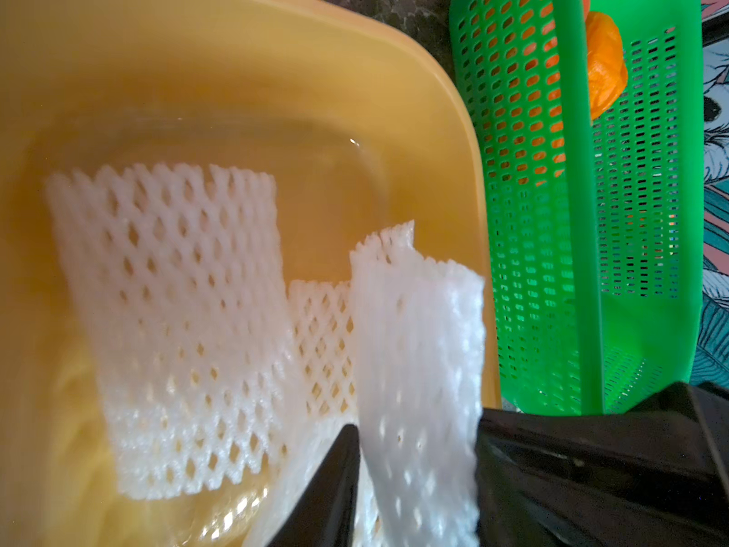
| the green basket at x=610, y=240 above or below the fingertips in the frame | above |
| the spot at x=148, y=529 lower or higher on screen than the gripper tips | lower |
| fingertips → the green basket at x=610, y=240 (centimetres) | 34 |
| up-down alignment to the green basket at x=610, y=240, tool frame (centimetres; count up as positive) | -4 |
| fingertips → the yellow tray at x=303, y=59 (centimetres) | 12 |
